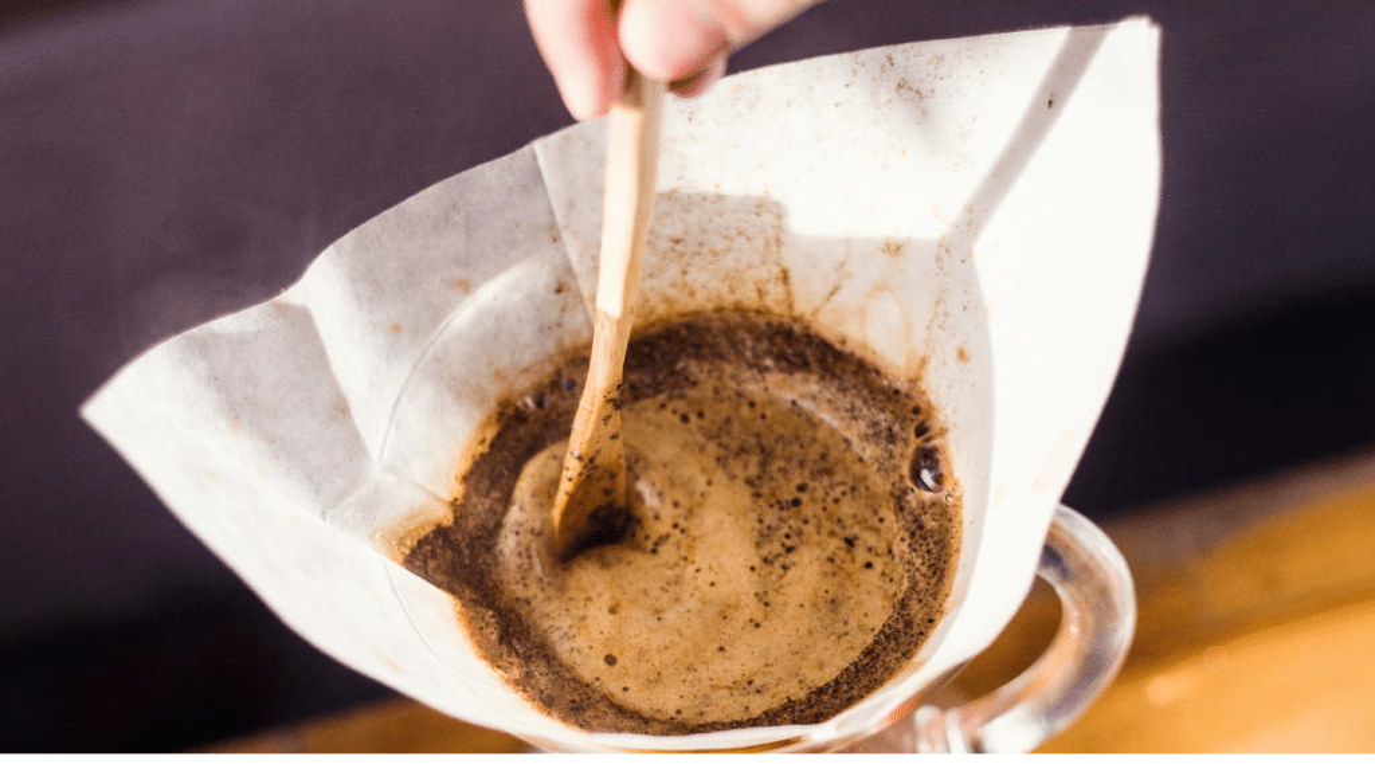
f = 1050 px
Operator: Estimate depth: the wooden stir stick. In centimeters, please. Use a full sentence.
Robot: The camera sees the wooden stir stick at a depth of 17.3 cm.
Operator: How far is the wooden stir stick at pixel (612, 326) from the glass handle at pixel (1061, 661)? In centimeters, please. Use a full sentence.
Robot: Measured point to point, the wooden stir stick at pixel (612, 326) and the glass handle at pixel (1061, 661) are 8.7 cm apart.
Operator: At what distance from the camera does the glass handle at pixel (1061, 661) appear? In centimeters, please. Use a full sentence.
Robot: The glass handle at pixel (1061, 661) sits 15.8 cm from the camera.
